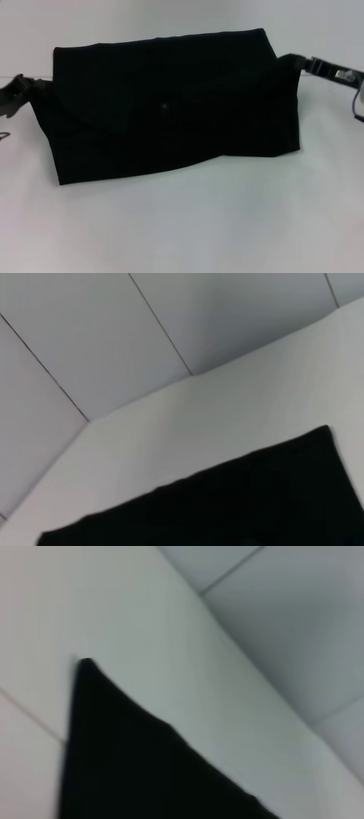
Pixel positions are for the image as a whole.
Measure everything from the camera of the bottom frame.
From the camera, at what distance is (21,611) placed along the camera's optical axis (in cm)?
36.0

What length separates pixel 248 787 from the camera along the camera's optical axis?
1.766 feet

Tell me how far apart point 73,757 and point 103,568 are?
27.8 cm

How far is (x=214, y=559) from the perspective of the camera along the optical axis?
2.433 feet

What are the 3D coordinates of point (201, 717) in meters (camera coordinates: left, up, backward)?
(-0.021, -0.038, -0.537)

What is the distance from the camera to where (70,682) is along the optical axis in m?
0.363

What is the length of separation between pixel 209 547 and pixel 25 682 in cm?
47.7

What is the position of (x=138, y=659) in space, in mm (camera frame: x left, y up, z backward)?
(43, 22, -484)

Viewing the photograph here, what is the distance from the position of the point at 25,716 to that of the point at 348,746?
78.8 centimetres

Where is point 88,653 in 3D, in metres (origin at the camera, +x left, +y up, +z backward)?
(0.078, 0.024, -0.411)

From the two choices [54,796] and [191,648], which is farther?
[191,648]

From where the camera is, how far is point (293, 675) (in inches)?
34.54

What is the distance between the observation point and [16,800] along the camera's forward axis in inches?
10.22

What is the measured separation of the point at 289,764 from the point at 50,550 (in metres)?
0.453

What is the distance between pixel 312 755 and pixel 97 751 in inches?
23.26

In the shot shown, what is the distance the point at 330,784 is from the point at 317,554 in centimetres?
37.9

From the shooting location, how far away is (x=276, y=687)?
2.925 feet

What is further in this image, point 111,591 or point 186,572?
point 186,572

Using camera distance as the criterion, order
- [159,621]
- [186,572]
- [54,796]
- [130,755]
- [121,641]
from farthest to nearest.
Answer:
1. [186,572]
2. [159,621]
3. [121,641]
4. [130,755]
5. [54,796]

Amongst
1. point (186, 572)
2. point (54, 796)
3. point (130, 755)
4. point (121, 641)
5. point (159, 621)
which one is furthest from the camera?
point (186, 572)

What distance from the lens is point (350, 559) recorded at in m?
0.755

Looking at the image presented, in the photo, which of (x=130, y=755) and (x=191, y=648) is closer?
(x=130, y=755)

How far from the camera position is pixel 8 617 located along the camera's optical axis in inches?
13.49
